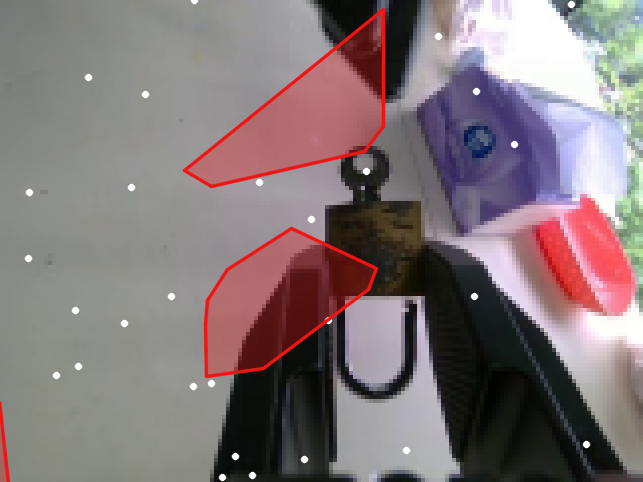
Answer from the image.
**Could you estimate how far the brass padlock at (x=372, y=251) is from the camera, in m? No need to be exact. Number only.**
0.09

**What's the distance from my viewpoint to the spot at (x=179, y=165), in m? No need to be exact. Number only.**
0.19

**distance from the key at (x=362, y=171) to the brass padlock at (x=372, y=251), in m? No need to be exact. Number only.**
0.03

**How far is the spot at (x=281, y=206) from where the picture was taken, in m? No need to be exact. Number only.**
0.21

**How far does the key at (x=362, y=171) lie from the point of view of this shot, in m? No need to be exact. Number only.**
0.11

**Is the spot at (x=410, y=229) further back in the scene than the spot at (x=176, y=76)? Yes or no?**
No

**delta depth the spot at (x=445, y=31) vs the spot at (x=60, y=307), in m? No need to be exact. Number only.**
0.27

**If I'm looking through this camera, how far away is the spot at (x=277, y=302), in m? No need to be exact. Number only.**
0.07

